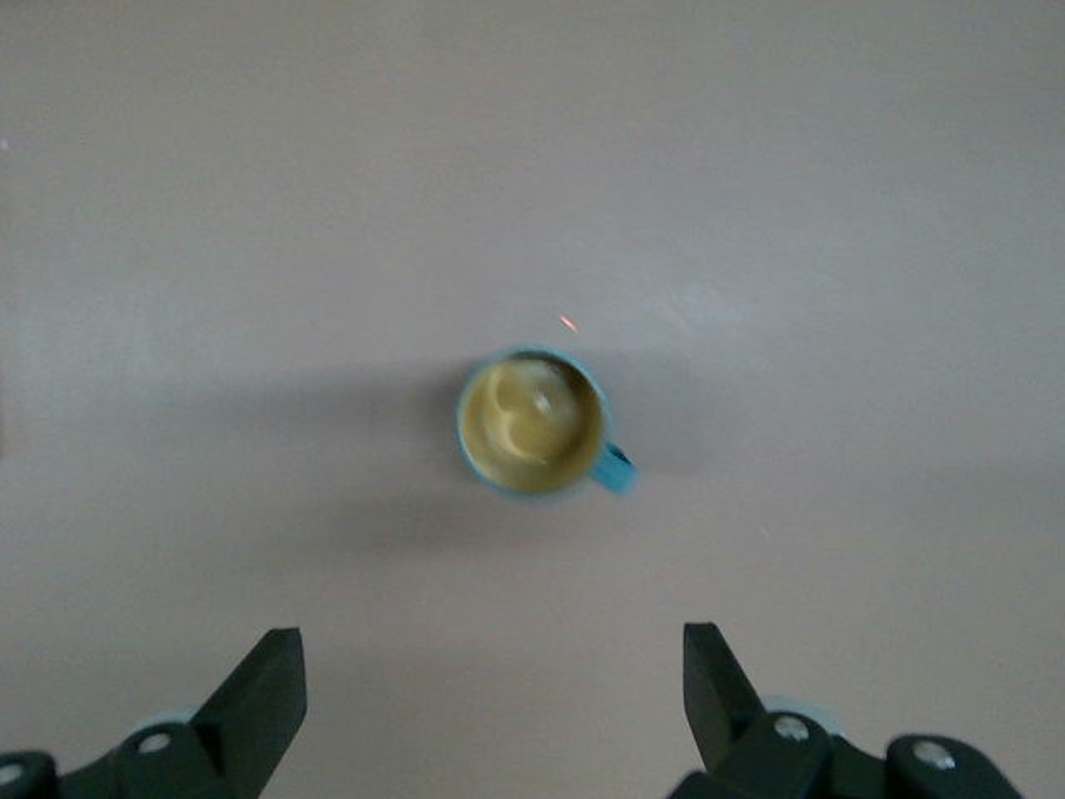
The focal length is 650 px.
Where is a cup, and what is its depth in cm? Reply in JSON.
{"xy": [530, 411], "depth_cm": 41.9}
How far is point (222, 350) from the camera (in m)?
0.44
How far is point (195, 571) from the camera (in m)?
0.45
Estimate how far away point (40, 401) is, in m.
0.45
